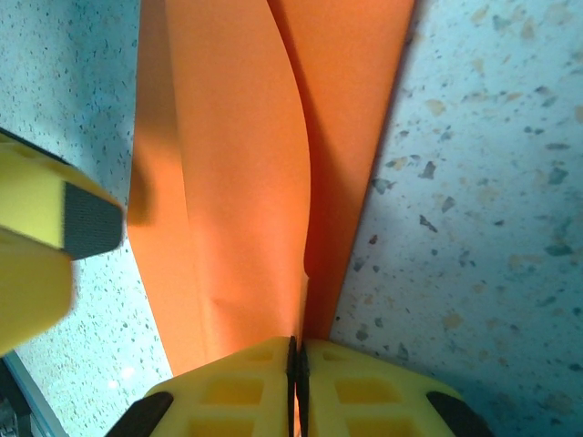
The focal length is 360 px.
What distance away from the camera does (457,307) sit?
0.221 feet

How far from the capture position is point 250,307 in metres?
0.099

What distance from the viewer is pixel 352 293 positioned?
3.23 inches

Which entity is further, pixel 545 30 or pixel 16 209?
pixel 16 209

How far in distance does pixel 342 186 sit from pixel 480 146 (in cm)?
2.7

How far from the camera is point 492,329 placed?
6.4 cm

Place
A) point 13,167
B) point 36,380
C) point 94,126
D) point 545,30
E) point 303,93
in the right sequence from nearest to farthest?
point 545,30 → point 303,93 → point 13,167 → point 94,126 → point 36,380

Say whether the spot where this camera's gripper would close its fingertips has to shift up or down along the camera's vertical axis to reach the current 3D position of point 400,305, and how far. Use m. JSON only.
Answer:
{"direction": "up", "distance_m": 0.017}

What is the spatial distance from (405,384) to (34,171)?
0.409 ft

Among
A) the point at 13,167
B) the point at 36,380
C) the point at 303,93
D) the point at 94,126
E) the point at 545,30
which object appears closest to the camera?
the point at 545,30

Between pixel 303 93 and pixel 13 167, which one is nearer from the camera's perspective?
pixel 303 93

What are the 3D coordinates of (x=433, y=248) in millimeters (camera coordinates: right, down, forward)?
(27, 5, 69)

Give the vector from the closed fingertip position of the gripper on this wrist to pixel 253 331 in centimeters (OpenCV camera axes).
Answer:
(-1.2, -0.4, 0.7)

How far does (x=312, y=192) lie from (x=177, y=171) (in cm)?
5.5

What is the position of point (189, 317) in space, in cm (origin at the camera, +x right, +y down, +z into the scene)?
(-3.6, 3.3, 12.4)

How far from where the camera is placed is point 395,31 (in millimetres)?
65

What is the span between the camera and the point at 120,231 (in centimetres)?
12.5

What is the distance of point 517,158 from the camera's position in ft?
0.189

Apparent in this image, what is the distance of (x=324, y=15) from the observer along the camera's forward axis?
0.234 feet

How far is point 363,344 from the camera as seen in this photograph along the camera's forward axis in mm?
82

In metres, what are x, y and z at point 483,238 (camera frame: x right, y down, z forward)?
(0.034, 0.003, 0.063)

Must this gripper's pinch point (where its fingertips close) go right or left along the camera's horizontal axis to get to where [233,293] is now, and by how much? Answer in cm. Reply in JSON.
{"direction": "left", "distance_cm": 1.8}

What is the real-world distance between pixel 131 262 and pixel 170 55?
3.39 inches

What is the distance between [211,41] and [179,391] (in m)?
0.080

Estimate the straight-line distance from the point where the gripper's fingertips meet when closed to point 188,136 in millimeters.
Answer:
67

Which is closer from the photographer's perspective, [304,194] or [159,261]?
[304,194]

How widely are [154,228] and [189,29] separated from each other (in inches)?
2.70
